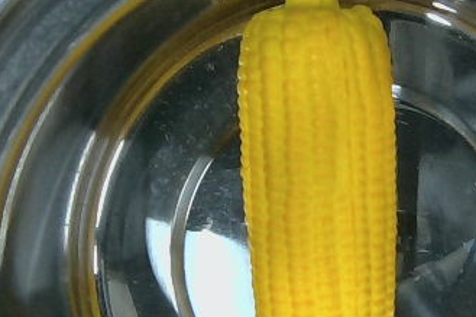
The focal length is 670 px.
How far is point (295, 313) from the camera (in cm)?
21.0
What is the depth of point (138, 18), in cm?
19.7
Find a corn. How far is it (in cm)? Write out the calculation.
Position in the image: (316, 57)
Endpoints: (247, 223), (396, 216)
Span in the image = √((396 - 247)² + (223 - 216)²) = 149 px
Physical span ≈ 4.8 cm
Distance = focal length · physical span / span in the image = 670 · 4.8 / 149 = 21.6 cm
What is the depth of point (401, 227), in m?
0.264
